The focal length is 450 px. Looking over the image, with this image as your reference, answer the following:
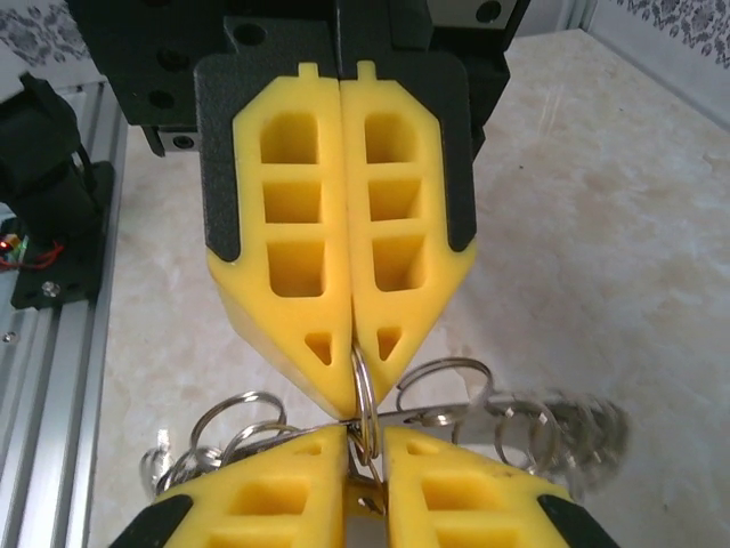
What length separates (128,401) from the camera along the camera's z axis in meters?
0.33

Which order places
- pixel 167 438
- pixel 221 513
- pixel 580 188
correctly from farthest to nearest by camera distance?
pixel 580 188, pixel 167 438, pixel 221 513

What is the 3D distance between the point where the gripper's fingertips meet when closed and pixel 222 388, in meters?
0.27

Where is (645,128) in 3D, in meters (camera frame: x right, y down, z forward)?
(0.343, -0.184, 0.544)

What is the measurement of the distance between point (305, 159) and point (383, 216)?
0.02 metres

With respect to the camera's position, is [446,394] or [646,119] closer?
[446,394]

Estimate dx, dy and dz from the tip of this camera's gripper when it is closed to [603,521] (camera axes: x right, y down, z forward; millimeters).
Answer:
(148, 116, 184)

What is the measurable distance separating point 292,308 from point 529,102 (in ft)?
1.99

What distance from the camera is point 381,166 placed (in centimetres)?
8.5

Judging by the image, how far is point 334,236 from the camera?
0.08m

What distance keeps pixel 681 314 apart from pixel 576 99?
0.34m

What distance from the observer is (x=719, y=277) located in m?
0.40

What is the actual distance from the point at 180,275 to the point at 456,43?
1.164 ft

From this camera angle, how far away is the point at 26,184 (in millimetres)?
364

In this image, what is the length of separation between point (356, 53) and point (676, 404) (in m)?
0.35

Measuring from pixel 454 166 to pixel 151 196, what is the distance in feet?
1.55

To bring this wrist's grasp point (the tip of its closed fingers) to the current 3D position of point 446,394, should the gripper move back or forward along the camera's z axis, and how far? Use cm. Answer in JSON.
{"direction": "forward", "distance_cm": 24.0}

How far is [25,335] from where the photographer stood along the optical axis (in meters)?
0.37

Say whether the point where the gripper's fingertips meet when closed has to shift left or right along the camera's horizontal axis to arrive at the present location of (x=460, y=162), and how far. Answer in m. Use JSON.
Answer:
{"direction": "right", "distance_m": 0.018}

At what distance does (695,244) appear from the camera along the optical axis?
1.382 feet

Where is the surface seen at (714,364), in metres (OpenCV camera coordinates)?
(0.269, 0.066, 0.342)

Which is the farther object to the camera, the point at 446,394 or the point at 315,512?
the point at 446,394

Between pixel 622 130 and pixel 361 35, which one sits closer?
pixel 361 35

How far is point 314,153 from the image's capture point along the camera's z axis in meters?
0.09

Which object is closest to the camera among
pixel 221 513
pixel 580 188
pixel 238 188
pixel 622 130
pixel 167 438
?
pixel 221 513

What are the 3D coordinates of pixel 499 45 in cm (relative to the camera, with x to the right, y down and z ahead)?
(3.7, -6.5, 12.3)

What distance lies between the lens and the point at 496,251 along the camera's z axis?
42.1 cm
